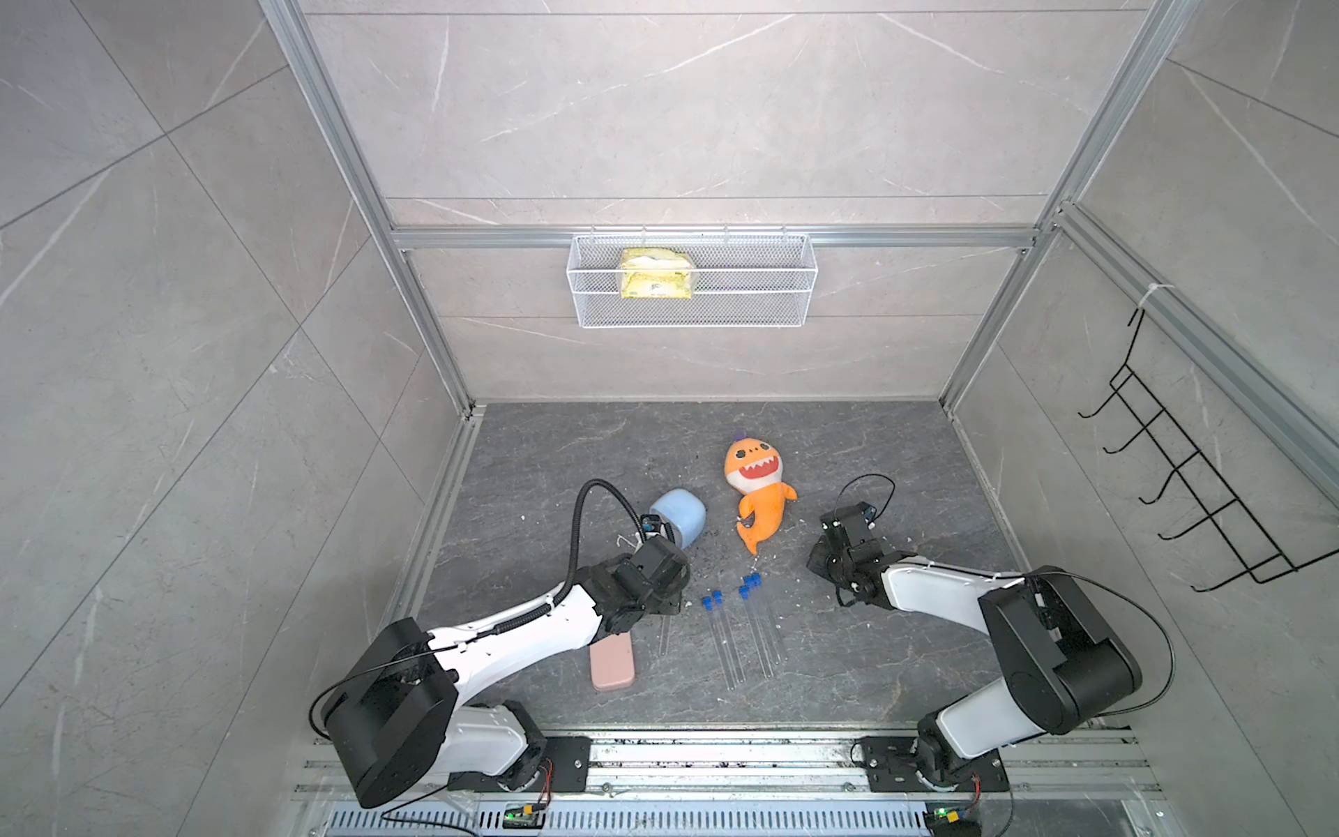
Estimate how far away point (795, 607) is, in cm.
91.1
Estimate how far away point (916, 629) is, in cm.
88.7
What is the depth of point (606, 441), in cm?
116.1
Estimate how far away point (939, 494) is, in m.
1.07
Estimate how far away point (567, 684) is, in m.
0.83
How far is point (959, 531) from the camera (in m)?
1.01
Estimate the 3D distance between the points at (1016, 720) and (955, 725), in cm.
12.1
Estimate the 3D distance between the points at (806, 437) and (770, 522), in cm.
27.1
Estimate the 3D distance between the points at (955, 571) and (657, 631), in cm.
49.4
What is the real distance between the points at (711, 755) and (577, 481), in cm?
57.3
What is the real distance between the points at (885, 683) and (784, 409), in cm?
62.3
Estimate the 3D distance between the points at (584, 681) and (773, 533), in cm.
42.7
